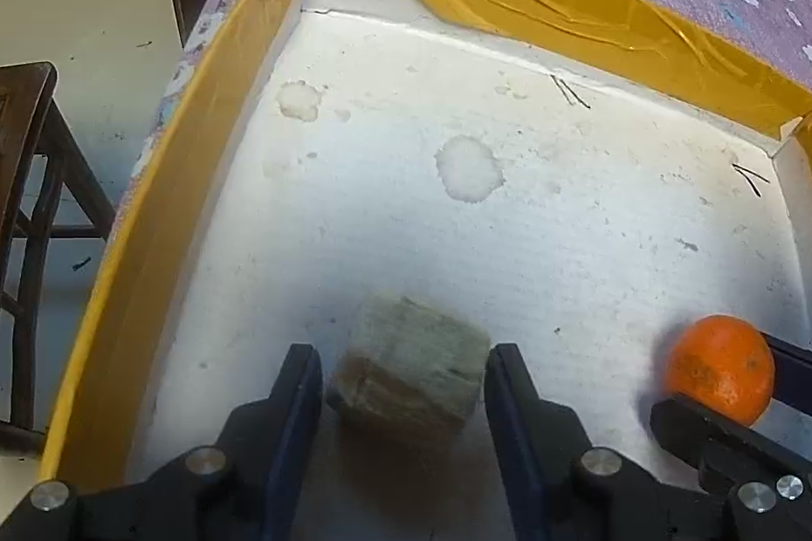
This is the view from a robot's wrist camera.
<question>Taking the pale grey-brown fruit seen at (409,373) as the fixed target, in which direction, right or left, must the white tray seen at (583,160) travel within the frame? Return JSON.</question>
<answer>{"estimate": "left"}</answer>
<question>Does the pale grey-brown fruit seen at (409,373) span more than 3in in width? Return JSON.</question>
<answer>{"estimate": false}</answer>
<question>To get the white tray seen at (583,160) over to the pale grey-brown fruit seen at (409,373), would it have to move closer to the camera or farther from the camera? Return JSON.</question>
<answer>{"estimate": "closer"}</answer>
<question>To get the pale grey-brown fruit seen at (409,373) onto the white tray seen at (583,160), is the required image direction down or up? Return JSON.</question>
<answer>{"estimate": "up"}</answer>
